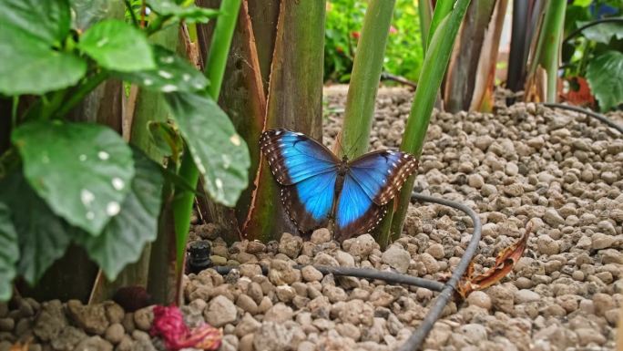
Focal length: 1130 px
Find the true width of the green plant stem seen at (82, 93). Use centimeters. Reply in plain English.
Close to 0.6 centimeters.

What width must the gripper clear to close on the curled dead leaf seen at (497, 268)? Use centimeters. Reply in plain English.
I'd estimate 2.7 centimeters.

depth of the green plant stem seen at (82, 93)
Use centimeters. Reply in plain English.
Around 68.5 centimeters.

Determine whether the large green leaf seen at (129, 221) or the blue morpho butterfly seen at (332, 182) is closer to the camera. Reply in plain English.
The nearer one is the large green leaf.

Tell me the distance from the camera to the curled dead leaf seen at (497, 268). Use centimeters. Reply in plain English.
Close to 86.9 centimeters.

